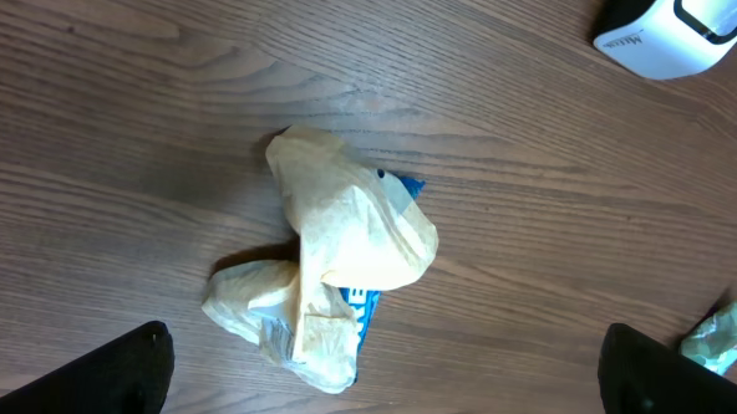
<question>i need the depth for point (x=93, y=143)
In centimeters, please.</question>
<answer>28.6 cm or so.</answer>
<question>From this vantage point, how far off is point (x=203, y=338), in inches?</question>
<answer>Roughly 13.6 in.</answer>
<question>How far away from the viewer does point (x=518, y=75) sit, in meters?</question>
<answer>About 0.347 m from the camera.</answer>
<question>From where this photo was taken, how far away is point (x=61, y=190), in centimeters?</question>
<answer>It's 28.9 cm away.</answer>
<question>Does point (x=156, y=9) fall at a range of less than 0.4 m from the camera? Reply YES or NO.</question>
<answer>YES</answer>
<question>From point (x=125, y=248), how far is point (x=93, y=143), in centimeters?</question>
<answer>Around 8.0 cm, point to point.</answer>
